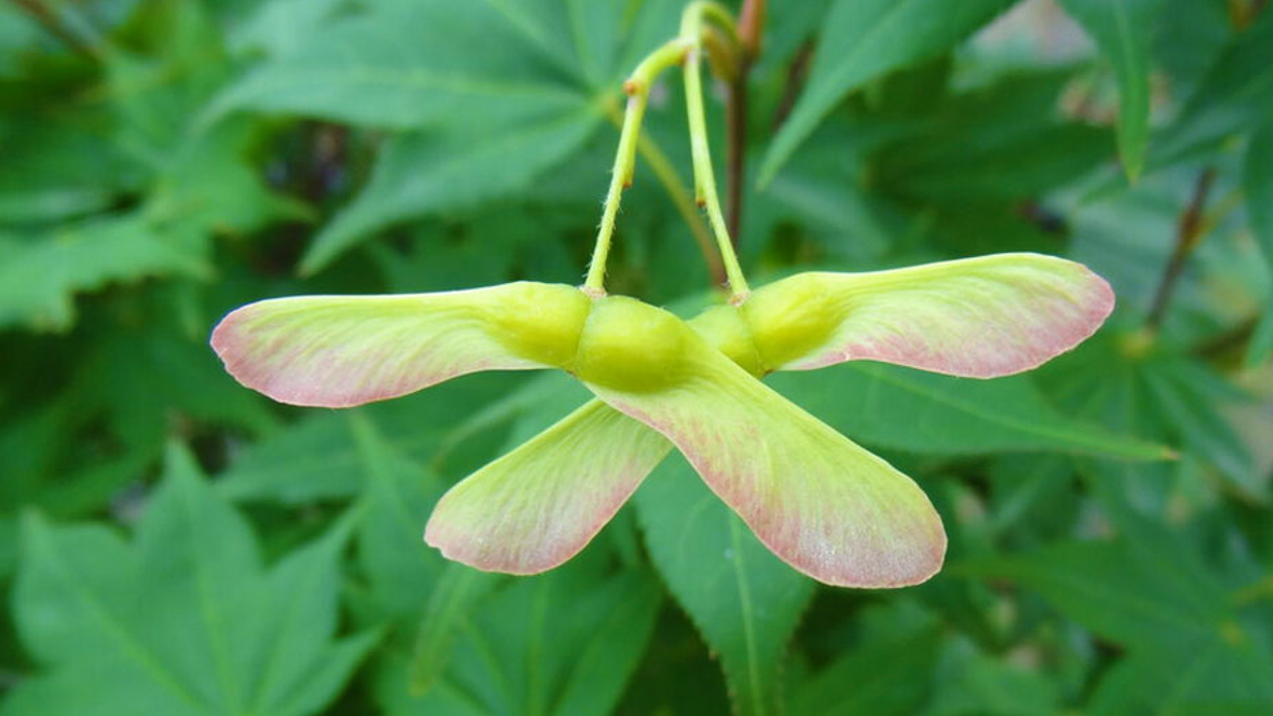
Tell me the distance from the camera to the pink-tinged wing tip at (x=392, y=340). [cm] Roughly is fine. Write numbers in words. Seven centimetres.
What is the Euclidean distance between the green stem at (x=703, y=142) and the pink-tinged wing tip at (x=392, y=340) in cm? Roughly is fine. Write numbers in words. Two centimetres.
Based on this photo, what's the distance between the green seed pod at (x=631, y=346) and pixel (x=313, y=579) in cm? Roughly is fine. Write numbers in words. Five centimetres.
